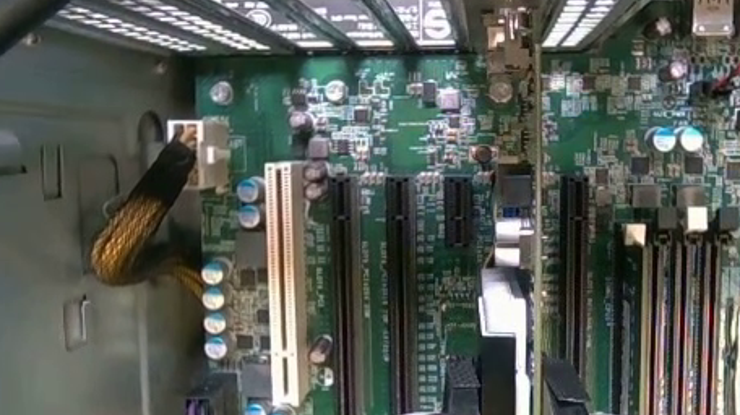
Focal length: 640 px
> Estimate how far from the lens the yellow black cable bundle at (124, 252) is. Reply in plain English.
166 mm, roughly.
